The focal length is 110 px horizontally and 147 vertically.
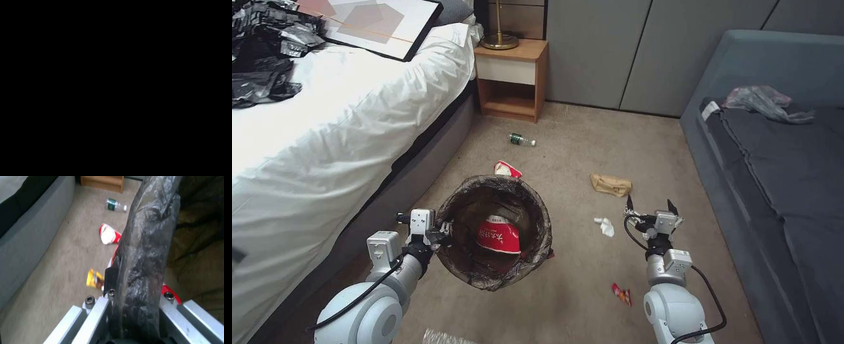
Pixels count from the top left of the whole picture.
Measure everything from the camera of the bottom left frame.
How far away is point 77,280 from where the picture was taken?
610mm

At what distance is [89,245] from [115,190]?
0.601 metres

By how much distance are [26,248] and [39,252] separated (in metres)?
0.101

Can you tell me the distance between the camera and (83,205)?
0.935 meters

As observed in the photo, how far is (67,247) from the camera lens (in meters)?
0.708

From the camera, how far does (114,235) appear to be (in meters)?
0.745

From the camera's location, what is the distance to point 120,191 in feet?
3.613

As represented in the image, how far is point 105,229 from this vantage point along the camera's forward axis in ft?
2.495

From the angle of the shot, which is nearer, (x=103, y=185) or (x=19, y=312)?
(x=19, y=312)

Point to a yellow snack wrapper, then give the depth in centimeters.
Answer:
(94,278), 58.4 centimeters

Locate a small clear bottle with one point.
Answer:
[115, 205]

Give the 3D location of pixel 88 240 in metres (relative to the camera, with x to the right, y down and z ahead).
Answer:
(-0.152, -0.109, 0.757)

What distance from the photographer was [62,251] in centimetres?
68.6

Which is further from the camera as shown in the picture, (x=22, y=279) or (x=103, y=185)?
(x=103, y=185)

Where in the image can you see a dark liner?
[144,246]

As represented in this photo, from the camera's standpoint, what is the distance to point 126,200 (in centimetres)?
104.6

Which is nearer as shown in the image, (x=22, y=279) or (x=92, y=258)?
(x=22, y=279)

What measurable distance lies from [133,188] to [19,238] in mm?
1065

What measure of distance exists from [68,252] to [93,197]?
0.504 metres

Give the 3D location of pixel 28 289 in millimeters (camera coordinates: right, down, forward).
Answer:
(-405, 101, 550)
